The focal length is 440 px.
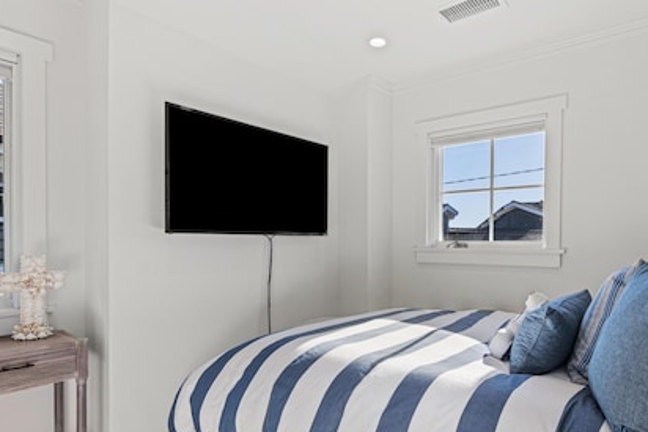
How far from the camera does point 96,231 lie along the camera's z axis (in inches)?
93.5

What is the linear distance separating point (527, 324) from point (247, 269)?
189 cm

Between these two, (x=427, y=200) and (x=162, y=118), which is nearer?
(x=162, y=118)

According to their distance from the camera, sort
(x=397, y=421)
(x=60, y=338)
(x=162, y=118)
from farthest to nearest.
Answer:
(x=162, y=118), (x=60, y=338), (x=397, y=421)

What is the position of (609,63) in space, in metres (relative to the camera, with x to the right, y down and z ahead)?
(1.65, -0.88, 2.39)

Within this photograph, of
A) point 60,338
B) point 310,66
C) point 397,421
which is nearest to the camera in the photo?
point 397,421

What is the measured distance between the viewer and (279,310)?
3.03m

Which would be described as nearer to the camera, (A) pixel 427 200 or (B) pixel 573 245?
(B) pixel 573 245

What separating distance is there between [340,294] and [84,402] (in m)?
1.82

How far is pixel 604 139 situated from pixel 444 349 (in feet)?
5.53

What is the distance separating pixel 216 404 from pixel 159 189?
3.98ft

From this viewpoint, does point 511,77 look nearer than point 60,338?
No

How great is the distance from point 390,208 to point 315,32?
1.35 meters

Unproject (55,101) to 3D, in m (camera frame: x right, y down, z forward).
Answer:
(-1.28, -0.55, 2.42)

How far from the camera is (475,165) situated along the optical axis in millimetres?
3088

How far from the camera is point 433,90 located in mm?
3222

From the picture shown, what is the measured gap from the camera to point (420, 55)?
293cm

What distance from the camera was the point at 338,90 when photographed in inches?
135

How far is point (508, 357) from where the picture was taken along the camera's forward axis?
1492 millimetres

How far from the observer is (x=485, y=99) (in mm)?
2932

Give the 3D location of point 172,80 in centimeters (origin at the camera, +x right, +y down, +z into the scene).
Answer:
(-79, -72, 260)

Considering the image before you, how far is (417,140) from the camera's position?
3.31m

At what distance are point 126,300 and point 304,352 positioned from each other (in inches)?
43.2
